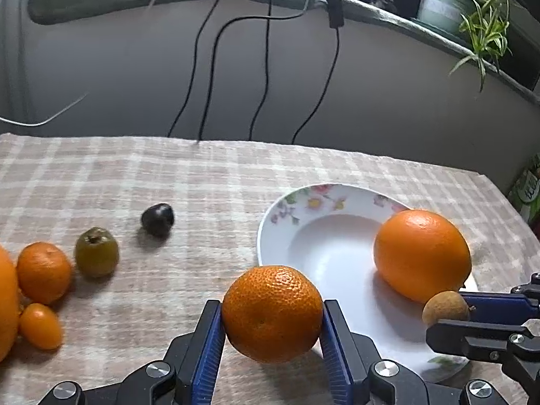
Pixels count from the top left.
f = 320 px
Prompt: If motion from the small mandarin at 44,273's position to the pebbly-skinned mandarin at 272,313's position continued one more equal step, would it end up to the left or right of the pebbly-skinned mandarin at 272,313?
Response: Right

Prompt: From the camera's perspective, is 'to the left of the small mandarin at 44,273' a wrong description of where the pebbly-skinned mandarin at 272,313 is?
Response: Yes

Prompt: If the picture were mirrored top-to-bottom, would the kumquat then sit nearer the bottom edge than the greenish-brown fruit at 96,252?
Response: No

Prompt: Suppose the kumquat gets nudged to the right in the picture; would it end up more centred?
Response: Yes

